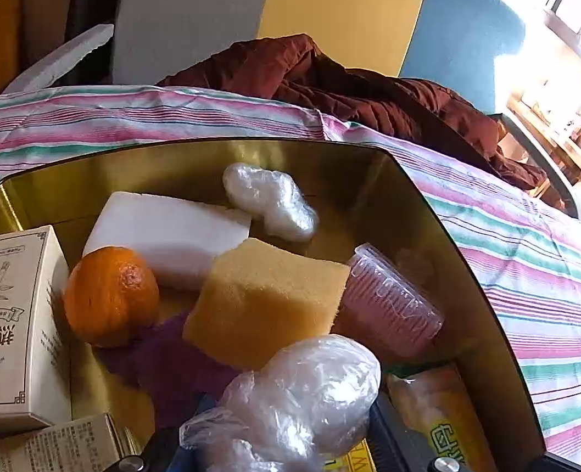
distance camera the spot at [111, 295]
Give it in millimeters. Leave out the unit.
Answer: 134
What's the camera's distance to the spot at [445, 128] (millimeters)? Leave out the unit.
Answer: 475
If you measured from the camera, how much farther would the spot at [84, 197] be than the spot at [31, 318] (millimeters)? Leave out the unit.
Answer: 90
